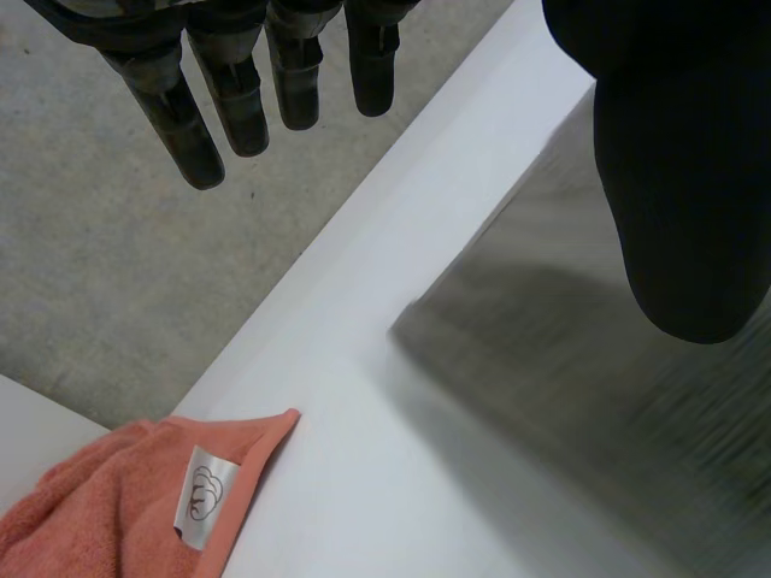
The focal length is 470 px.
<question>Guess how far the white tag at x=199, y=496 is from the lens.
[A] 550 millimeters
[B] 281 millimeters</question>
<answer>B</answer>
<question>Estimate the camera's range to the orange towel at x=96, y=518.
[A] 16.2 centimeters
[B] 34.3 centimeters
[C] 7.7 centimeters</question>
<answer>B</answer>
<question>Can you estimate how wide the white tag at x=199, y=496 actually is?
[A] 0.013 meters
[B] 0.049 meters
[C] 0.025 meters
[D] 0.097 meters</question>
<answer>C</answer>
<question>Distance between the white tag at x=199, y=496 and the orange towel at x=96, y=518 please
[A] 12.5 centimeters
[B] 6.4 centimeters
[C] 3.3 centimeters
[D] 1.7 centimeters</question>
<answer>A</answer>
